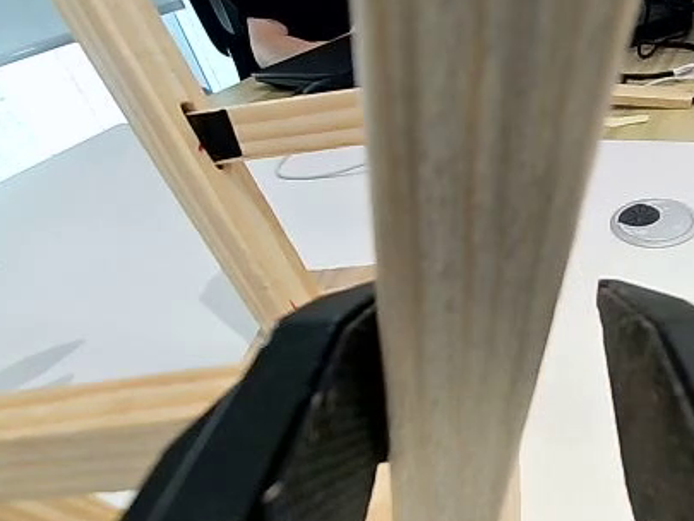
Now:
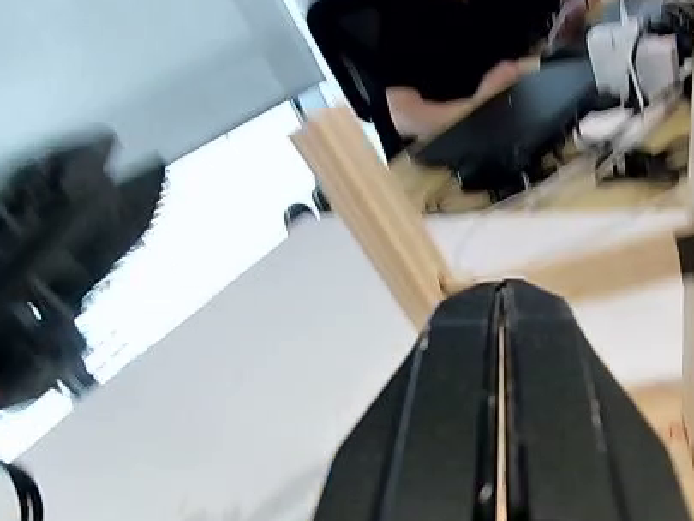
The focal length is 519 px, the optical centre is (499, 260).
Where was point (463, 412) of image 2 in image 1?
on the gripper
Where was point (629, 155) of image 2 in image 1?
hidden
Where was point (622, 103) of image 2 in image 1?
hidden
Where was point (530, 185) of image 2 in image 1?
hidden
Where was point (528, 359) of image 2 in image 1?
on the gripper
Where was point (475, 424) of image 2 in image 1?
on the gripper
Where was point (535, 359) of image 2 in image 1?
on the gripper
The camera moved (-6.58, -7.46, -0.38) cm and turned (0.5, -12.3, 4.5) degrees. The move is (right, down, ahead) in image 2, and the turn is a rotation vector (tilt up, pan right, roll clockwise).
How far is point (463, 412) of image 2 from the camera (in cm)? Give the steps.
In image 1: it moves with the camera, so can't triangulate
Depth by eye ≈ 6.2 cm
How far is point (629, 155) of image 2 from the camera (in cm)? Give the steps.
In image 1: hidden, so can't triangulate
Depth by eye ≈ 62.3 cm
